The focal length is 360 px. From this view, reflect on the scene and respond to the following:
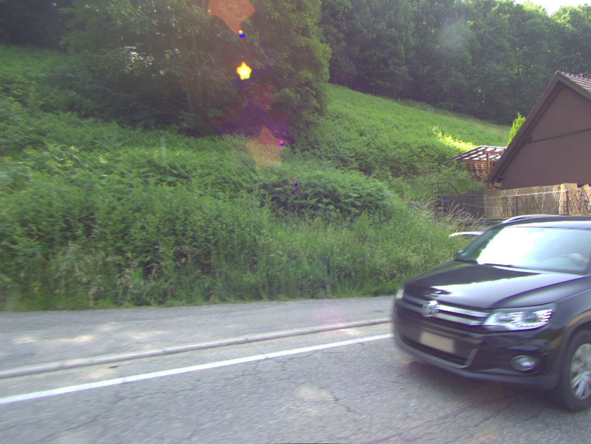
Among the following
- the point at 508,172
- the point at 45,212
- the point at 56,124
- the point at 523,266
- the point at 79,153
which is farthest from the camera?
the point at 508,172

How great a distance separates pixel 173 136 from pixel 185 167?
159 inches

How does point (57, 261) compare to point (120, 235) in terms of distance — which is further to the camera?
point (120, 235)

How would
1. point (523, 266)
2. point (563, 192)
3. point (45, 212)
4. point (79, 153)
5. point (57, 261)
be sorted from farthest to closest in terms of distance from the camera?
point (563, 192)
point (79, 153)
point (45, 212)
point (57, 261)
point (523, 266)

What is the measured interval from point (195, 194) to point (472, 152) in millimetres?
19723

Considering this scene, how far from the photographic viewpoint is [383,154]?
20.1 m

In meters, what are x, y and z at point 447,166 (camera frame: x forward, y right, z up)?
(21.02, 8.93, 3.12)

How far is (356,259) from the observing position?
8622 mm

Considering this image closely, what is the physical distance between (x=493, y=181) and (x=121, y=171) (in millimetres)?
22473

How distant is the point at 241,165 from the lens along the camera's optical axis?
11.8 m

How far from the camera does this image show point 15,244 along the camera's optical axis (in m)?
6.61

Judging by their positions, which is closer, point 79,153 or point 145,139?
point 79,153

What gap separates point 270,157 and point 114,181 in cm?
641

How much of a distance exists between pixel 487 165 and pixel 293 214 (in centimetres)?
1869

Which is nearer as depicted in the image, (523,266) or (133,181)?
(523,266)

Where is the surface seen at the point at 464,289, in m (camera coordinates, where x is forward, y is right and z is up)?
(4.02, 1.91, -0.74)

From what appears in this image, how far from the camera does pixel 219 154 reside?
42.0ft

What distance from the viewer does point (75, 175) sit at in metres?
8.60

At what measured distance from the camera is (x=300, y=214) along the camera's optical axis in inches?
410

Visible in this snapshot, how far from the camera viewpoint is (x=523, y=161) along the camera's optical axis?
1812cm

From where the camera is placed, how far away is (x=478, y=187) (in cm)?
2049

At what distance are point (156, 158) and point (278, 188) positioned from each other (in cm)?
354

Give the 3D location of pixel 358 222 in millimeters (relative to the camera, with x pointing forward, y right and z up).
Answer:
(9385, 1649, -20)
